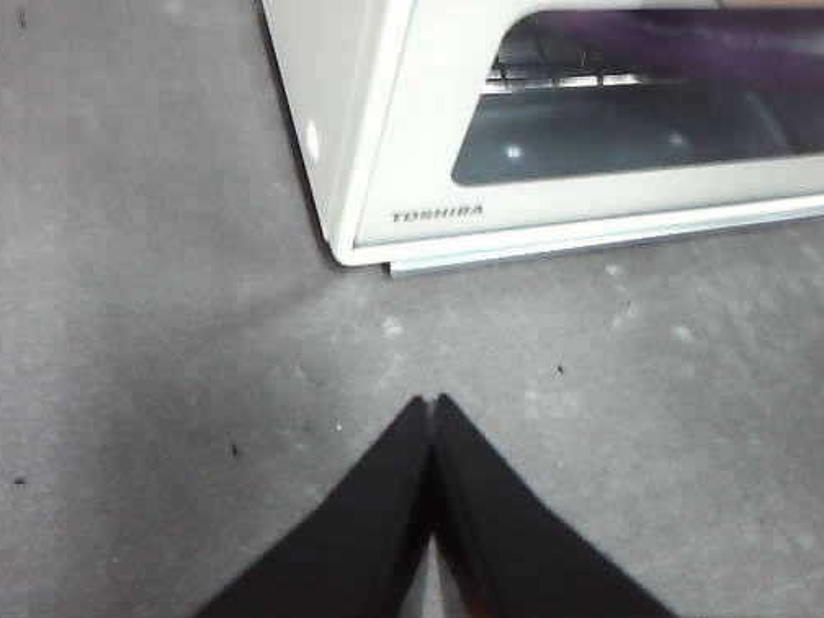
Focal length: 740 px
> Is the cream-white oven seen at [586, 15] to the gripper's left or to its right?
It's right for the cream-white oven seen at [586, 15].
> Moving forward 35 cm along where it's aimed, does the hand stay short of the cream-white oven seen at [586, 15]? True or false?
false
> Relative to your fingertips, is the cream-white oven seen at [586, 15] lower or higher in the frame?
In the frame, the cream-white oven seen at [586, 15] appears higher than the fingertips.
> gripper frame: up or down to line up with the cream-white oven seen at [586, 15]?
Move up.
